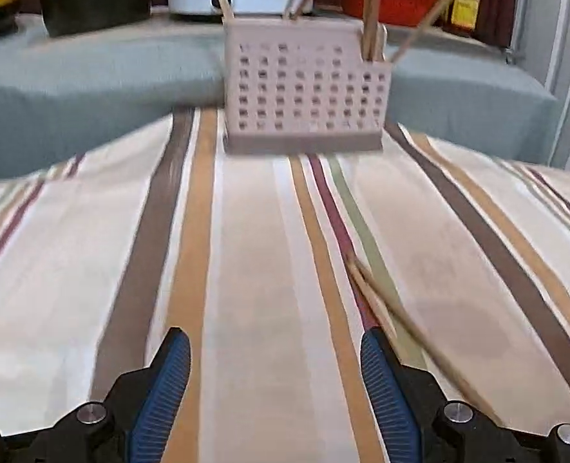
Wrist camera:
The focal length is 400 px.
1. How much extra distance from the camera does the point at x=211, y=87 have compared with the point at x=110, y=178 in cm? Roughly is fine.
14 centimetres
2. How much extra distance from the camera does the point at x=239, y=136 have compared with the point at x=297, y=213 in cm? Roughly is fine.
7 centimetres
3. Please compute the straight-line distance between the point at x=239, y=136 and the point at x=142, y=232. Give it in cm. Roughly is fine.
16 centimetres
